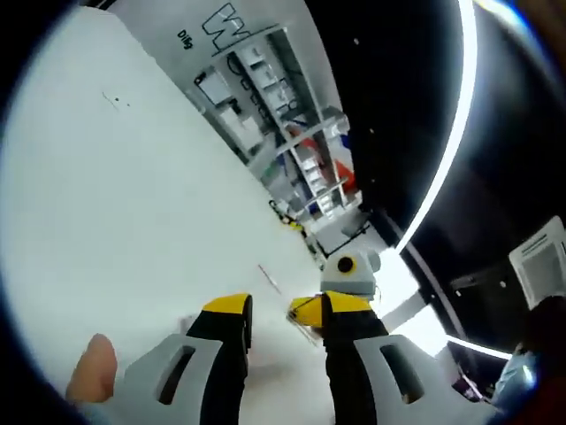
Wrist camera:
Looking through the camera, point (309, 158) is about 299 centimetres away.
Seen from the camera, of point (327, 217) and point (197, 104) the further one is point (327, 217).
The photo places point (373, 236) at a depth of 522 centimetres.
